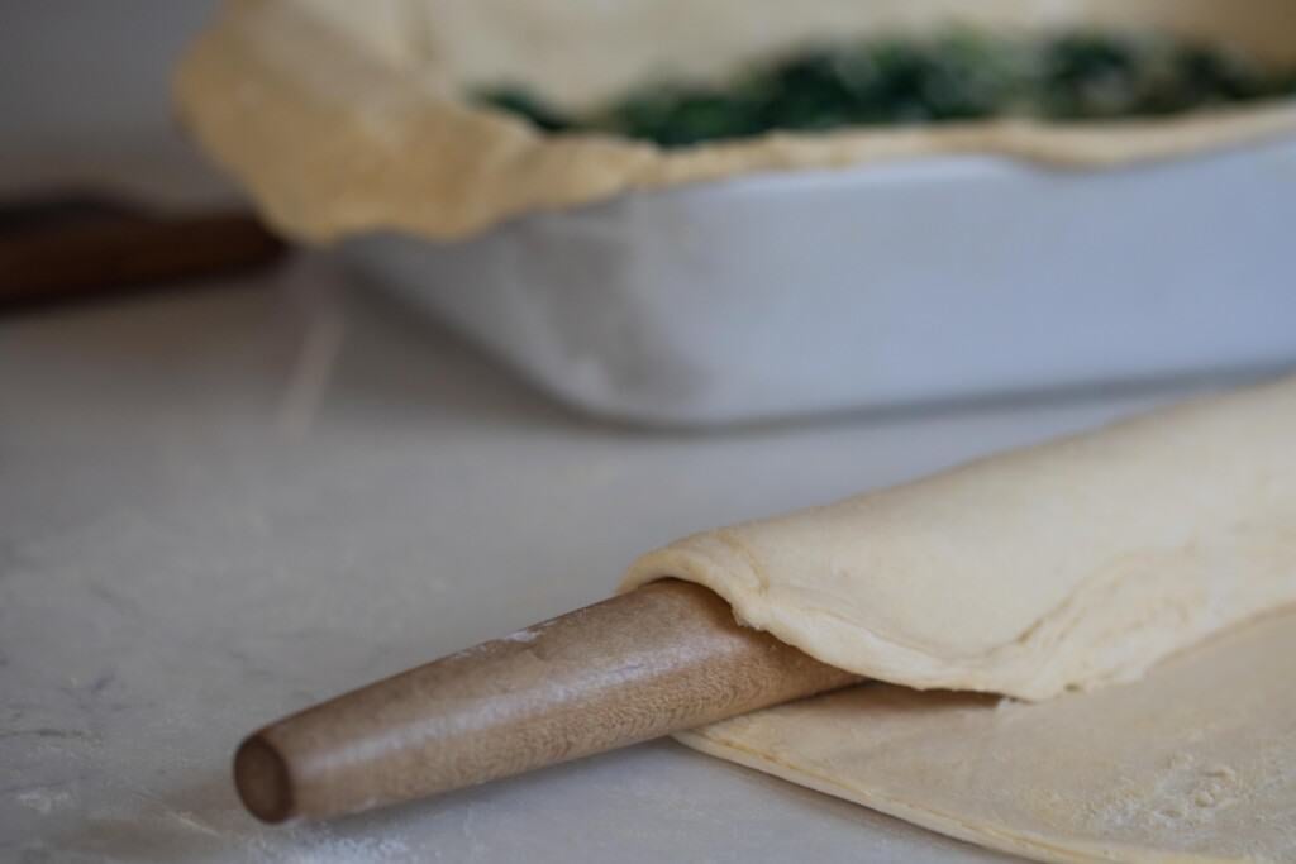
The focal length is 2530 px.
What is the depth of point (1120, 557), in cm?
68.3
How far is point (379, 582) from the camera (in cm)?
73.7
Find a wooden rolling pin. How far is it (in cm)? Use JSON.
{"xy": [525, 703], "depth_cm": 57.7}
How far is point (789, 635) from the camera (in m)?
0.61
